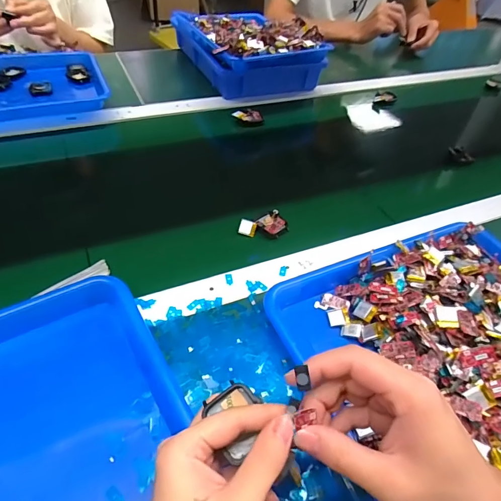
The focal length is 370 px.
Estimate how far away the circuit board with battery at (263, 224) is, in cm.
49.9
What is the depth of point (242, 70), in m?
0.765
